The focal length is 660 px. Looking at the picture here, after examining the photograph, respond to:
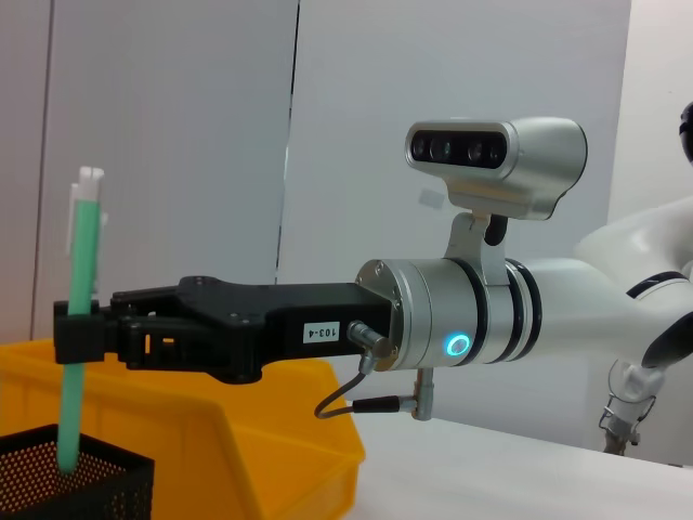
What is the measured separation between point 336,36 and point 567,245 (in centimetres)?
39.3

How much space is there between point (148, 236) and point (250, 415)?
22.2 centimetres

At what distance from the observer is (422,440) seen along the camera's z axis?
2.345 ft

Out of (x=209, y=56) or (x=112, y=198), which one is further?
(x=209, y=56)

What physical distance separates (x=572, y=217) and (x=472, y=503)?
1.243 ft

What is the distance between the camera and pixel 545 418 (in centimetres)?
80.1

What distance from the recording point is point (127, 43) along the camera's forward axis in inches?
22.73

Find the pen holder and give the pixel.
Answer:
(65, 489)

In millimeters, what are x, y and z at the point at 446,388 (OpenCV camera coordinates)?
(136, 159, 836)

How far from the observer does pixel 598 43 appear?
0.768 metres

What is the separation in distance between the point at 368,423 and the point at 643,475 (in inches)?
11.31

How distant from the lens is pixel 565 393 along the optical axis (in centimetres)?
79.3

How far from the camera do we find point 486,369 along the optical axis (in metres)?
0.818

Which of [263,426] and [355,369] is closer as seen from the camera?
[263,426]

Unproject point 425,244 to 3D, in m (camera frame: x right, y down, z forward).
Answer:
(0.109, -0.024, 0.837)

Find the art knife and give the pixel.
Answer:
(79, 282)

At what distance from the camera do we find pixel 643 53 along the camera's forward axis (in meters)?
2.381

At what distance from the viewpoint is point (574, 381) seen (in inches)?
31.14

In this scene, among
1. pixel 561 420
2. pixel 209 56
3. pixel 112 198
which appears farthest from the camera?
pixel 561 420
